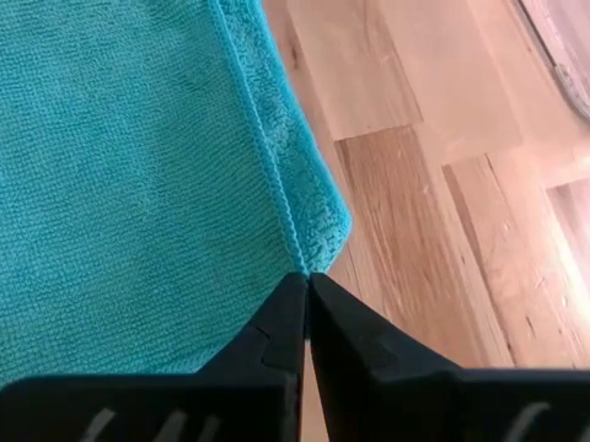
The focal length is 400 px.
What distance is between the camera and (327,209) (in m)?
0.148

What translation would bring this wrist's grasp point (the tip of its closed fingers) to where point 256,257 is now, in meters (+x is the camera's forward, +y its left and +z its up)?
(0.033, 0.017, 0.006)

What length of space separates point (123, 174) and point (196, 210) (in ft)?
0.097

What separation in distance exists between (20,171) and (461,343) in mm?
178

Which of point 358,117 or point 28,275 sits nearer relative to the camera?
point 28,275

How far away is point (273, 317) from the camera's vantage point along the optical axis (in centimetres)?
7.8

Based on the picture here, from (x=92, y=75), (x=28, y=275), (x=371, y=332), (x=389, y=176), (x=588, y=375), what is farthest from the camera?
(x=389, y=176)

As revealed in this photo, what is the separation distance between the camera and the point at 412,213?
0.170m

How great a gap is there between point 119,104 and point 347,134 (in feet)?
0.301

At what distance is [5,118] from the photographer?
0.446 feet

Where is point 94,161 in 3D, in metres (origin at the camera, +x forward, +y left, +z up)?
(0.140, 0.073, 0.022)

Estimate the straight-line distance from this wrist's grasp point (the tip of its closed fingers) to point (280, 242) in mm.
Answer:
37

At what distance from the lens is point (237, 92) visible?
0.154 metres

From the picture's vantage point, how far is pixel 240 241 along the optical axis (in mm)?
143

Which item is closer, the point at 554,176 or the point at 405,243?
the point at 405,243

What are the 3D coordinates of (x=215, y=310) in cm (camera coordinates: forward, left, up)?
(13.7, 2.8, -3.1)

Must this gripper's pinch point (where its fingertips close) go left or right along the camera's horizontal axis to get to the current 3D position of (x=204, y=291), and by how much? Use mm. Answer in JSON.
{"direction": "left", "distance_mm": 35}

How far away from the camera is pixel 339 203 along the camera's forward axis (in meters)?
0.150

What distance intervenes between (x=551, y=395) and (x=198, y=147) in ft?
0.442

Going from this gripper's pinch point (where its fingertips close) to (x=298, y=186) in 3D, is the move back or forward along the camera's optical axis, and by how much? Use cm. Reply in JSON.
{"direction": "forward", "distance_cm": 4.0}

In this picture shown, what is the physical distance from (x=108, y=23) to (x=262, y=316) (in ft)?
0.458

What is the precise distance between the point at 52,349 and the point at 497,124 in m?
0.202

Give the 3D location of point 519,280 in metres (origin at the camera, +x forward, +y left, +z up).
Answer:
(0.175, -0.095, -0.025)

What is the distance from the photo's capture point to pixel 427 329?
161mm

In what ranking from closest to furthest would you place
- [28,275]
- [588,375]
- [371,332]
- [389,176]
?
[588,375] < [371,332] < [28,275] < [389,176]

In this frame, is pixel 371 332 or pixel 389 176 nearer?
pixel 371 332

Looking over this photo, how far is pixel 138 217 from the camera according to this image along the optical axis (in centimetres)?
14.0
